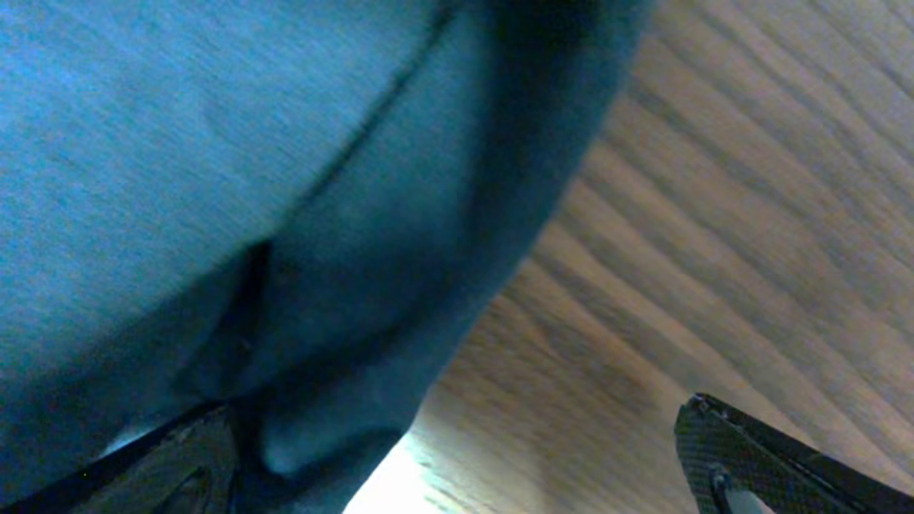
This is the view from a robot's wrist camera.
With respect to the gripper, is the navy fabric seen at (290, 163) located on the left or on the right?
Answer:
Left
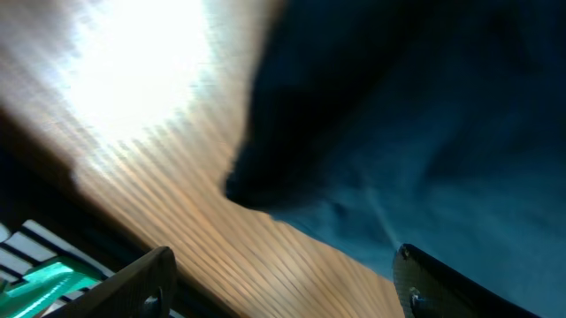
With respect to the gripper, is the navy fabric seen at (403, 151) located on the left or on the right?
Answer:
Right
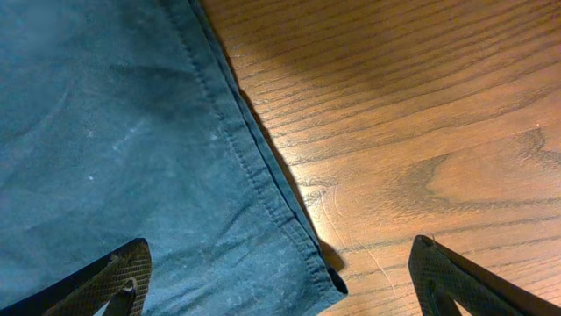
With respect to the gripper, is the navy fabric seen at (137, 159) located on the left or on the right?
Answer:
Left
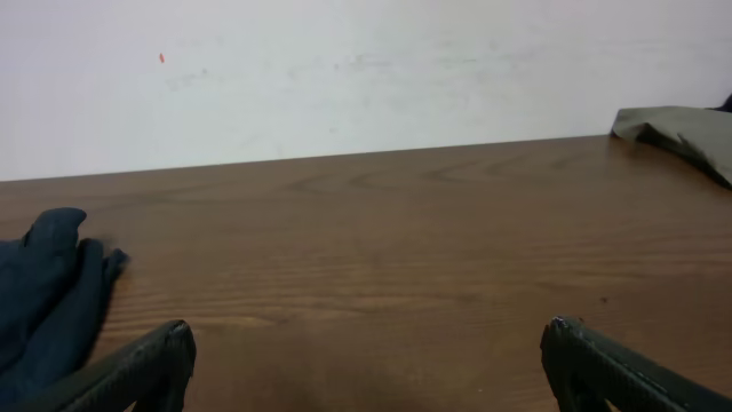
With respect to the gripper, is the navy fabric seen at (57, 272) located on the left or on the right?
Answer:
Left
